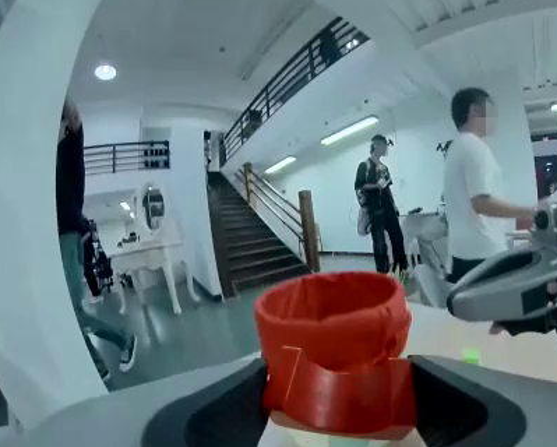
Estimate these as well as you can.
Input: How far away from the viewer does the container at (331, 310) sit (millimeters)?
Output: From the lens, the container at (331, 310) is about 308 mm away.
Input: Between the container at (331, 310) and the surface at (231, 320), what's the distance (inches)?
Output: The 3D distance between the container at (331, 310) and the surface at (231, 320) comes to 72.1 in.
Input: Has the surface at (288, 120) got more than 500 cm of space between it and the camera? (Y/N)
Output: N
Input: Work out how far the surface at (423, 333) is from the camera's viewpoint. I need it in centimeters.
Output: Looking through the camera, the surface at (423, 333) is about 34.9 cm away.
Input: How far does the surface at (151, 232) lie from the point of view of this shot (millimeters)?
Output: The distance from the camera to the surface at (151, 232) is 2645 mm.
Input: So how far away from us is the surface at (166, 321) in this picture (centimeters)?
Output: Relative to the camera, the surface at (166, 321) sits at a depth of 206.2 cm.
